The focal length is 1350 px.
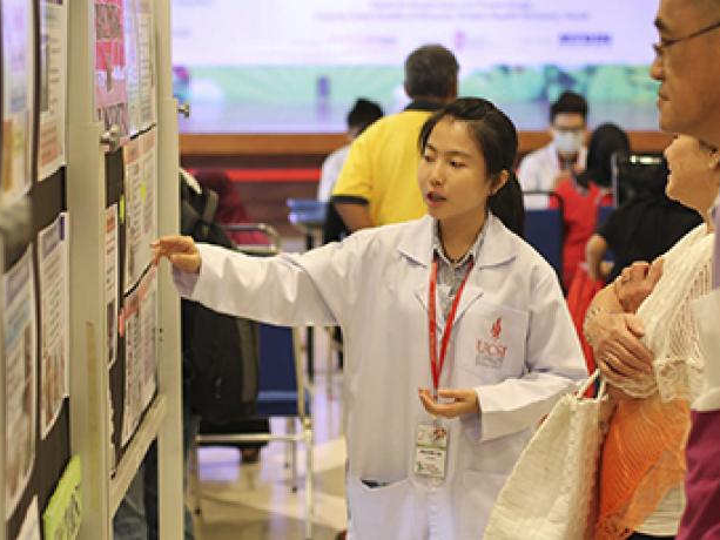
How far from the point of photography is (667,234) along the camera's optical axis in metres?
4.83

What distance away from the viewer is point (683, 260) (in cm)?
214

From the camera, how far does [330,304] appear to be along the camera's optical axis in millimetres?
2978

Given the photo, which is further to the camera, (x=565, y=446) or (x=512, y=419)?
(x=512, y=419)

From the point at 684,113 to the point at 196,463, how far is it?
3.48 m

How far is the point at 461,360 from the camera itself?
293 centimetres

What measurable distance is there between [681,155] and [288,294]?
0.99 meters

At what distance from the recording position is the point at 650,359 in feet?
6.87

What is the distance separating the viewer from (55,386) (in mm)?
1825

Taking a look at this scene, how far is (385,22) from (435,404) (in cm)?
854

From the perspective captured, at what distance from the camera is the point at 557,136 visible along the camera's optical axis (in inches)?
330

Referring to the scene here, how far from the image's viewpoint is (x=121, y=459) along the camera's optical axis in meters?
2.43

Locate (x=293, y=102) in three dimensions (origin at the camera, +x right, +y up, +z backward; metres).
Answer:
(-0.56, 1.41, -11.34)

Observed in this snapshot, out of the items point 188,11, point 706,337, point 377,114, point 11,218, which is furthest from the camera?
point 188,11

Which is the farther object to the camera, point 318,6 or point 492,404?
point 318,6

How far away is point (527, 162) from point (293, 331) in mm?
3900

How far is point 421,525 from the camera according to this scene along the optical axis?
2.91 m

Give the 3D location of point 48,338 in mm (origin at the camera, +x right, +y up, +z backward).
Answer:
(-404, -89, -1753)

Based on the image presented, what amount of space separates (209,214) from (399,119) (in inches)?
53.8

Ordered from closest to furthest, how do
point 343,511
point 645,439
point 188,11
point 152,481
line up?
point 645,439 → point 152,481 → point 343,511 → point 188,11

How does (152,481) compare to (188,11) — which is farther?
(188,11)

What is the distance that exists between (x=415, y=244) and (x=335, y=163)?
544 cm

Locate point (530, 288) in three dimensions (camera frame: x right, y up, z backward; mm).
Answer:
(375, -40, -2977)
